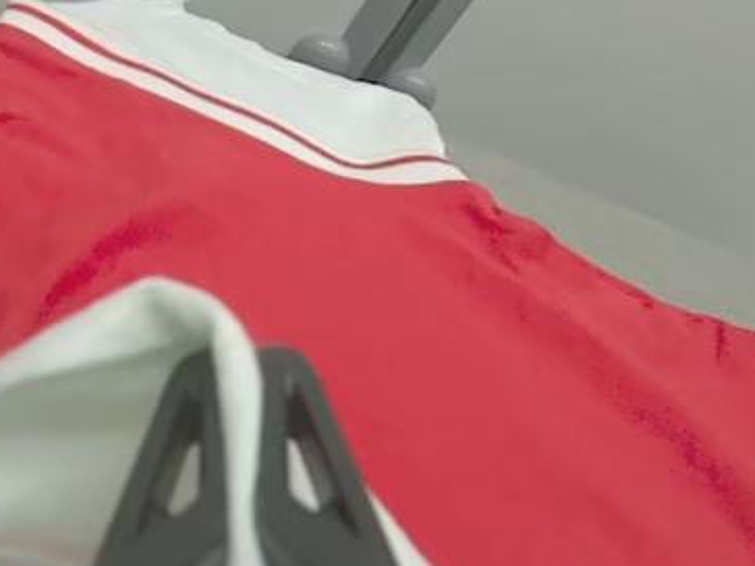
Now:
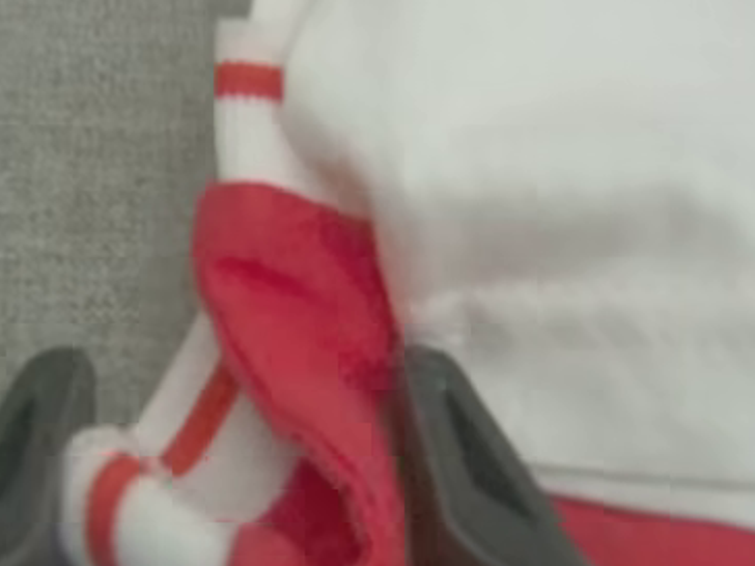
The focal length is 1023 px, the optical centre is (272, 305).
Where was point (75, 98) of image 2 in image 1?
out of view
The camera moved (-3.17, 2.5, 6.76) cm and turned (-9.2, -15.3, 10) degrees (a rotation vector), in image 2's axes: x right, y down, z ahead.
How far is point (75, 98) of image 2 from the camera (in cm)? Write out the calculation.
Same point in image 1: out of view, so can't triangulate
Depth ≈ 13.2 cm
